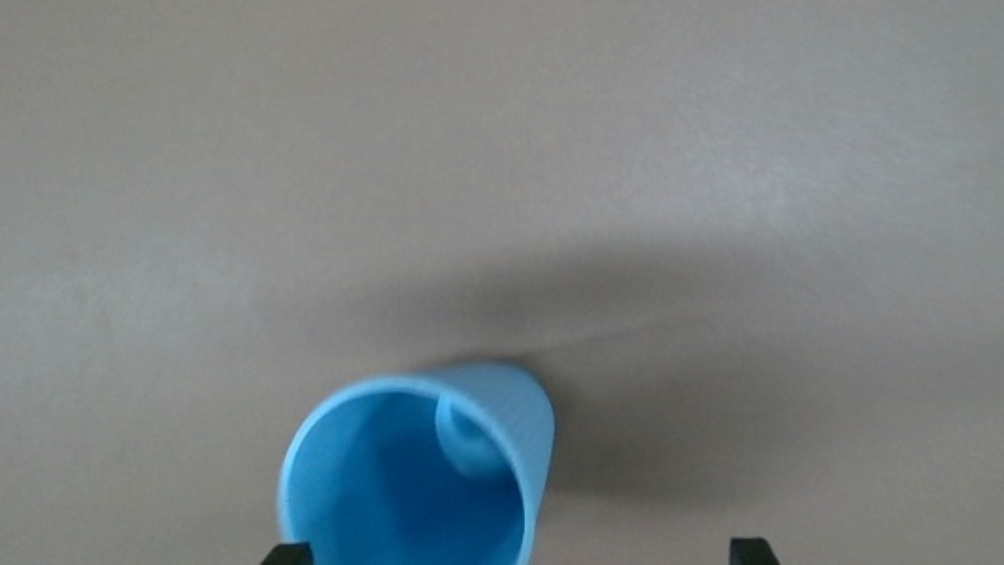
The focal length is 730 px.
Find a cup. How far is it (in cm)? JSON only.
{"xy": [416, 524], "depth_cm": 28.4}
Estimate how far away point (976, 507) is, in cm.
30.0
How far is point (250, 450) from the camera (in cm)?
35.1
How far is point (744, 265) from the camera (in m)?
0.307
